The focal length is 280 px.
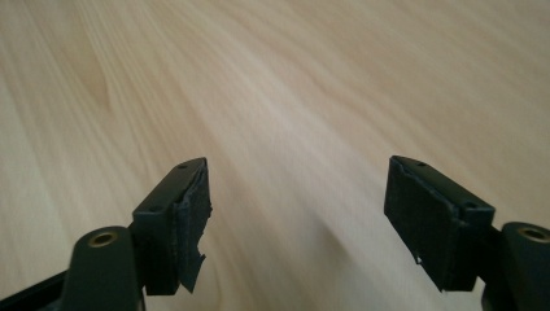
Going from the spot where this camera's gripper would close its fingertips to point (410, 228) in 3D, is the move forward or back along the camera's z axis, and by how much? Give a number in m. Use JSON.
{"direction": "back", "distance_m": 0.028}

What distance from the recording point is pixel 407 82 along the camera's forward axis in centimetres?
17.9

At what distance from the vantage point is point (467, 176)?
0.151 m

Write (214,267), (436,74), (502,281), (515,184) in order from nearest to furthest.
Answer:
1. (502,281)
2. (214,267)
3. (515,184)
4. (436,74)

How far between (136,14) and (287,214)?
0.168 metres

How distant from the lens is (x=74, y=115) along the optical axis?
148mm

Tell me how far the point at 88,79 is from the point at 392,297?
194 millimetres

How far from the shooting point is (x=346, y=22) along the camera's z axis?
7.95 inches

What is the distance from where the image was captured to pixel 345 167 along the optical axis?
0.148 metres

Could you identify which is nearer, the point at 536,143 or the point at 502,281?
the point at 502,281

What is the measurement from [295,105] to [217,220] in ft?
0.256

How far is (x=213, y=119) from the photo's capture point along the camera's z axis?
155 millimetres

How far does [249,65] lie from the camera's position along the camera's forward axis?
6.91 inches

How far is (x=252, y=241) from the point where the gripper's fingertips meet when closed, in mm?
40

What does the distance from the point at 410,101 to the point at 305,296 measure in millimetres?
128

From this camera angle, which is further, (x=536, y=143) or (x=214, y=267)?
(x=536, y=143)

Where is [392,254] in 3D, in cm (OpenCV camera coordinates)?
(5.4, 4.6, 13.0)

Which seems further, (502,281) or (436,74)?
(436,74)

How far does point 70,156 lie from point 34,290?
95 millimetres

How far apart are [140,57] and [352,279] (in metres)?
0.170

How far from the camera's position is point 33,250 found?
116mm

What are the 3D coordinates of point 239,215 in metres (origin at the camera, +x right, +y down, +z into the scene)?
(-0.016, 0.028, 0.132)

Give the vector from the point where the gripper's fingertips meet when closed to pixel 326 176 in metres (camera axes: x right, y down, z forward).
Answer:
(0.018, 0.005, 0.033)

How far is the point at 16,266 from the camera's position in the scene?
11.3cm

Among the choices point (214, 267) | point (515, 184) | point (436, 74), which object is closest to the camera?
point (214, 267)

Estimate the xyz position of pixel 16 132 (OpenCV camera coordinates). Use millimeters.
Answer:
(-130, -11, 141)

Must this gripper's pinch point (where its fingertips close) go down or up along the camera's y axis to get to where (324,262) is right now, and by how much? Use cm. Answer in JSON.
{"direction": "down", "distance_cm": 4.1}
